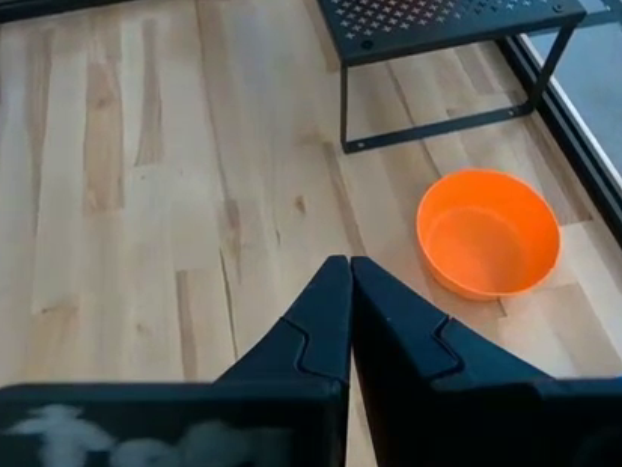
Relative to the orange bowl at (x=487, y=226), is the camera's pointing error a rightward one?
No
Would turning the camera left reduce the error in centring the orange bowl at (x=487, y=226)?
No
